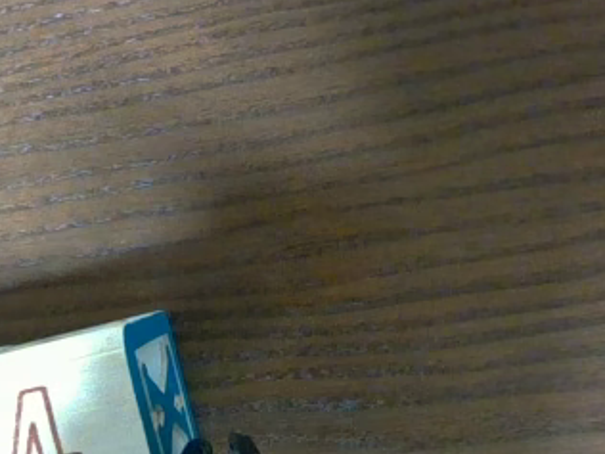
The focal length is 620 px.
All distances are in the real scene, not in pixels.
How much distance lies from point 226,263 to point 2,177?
0.05 metres

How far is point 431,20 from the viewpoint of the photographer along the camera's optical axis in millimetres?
117

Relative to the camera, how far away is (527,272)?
114mm

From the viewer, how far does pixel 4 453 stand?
0.08 m

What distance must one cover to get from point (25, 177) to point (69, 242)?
0.02m

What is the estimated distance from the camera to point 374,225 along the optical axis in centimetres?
11.4

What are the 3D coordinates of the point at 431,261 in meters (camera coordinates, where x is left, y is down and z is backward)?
(-0.022, 0.006, -0.114)

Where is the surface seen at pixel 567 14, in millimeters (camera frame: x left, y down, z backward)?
(-45, -36, -117)

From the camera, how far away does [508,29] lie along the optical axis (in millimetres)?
117

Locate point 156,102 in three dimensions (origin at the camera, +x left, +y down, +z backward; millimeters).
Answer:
(28, -23, -116)

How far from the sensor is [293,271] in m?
0.11

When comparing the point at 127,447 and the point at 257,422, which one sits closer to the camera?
the point at 127,447

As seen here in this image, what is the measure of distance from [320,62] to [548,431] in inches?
3.00

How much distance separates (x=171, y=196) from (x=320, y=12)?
4.3cm

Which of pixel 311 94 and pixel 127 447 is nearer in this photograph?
pixel 127 447

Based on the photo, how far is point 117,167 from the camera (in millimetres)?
115

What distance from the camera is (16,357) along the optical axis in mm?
82

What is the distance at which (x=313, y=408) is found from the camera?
0.11 metres

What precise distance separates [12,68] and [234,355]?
2.77 inches
